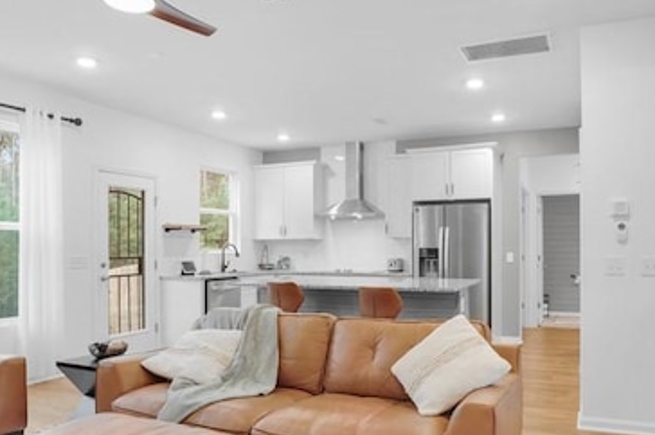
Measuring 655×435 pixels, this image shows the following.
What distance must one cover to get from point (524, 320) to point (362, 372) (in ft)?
19.0

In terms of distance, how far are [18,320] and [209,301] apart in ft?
6.35

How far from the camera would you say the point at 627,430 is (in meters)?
3.39

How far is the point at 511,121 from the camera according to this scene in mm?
6445

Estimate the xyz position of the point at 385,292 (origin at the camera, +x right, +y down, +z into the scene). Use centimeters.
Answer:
(48, 60, 438)

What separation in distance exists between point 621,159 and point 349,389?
2.27 metres

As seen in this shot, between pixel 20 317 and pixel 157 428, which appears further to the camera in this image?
pixel 20 317

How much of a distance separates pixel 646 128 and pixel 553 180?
18.4 feet

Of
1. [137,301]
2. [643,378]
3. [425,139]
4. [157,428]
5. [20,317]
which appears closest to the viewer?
[157,428]

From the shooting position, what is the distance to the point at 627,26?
3551 millimetres

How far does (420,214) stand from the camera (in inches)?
278

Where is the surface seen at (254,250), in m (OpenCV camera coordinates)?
(-1.06, 0.51, 8.24)

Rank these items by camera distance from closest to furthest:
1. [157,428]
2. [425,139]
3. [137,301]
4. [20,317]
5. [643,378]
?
[157,428] → [643,378] → [20,317] → [137,301] → [425,139]

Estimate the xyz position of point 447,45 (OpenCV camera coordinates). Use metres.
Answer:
(0.90, -1.27, 4.17)

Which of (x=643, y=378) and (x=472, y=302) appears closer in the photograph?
(x=643, y=378)

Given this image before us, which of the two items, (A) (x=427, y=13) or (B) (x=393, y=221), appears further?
(B) (x=393, y=221)

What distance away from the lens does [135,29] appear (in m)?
3.95

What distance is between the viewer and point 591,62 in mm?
3640

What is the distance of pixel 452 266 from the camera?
263 inches

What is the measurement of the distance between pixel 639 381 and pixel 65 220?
4.97 m

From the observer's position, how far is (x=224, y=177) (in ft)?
25.5

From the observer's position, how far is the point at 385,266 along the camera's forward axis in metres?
7.63

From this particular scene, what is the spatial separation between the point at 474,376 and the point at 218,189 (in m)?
5.72
